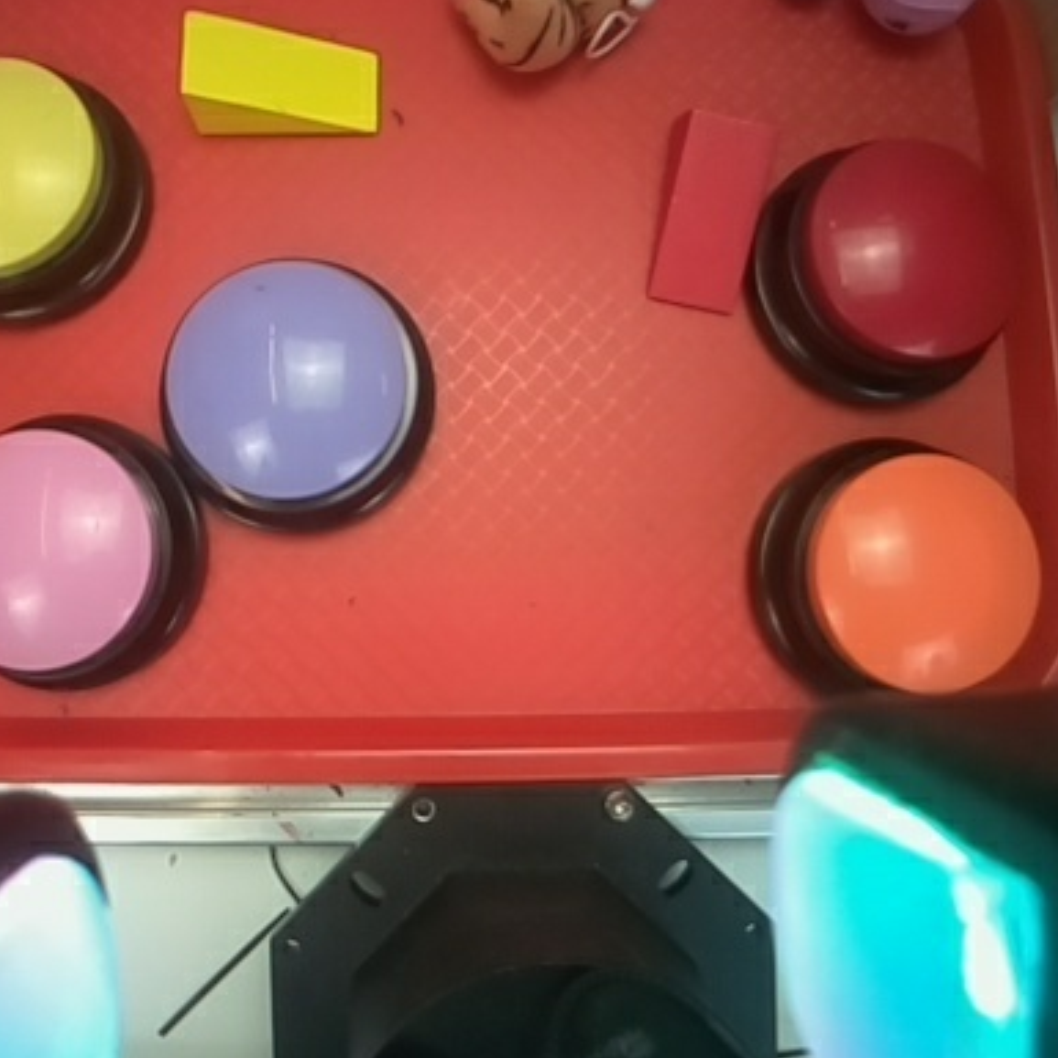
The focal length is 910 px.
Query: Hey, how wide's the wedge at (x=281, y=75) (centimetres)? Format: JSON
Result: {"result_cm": 3.3}
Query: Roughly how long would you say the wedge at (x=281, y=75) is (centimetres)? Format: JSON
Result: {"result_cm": 6.3}
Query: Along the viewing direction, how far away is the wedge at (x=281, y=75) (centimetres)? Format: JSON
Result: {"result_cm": 28.4}
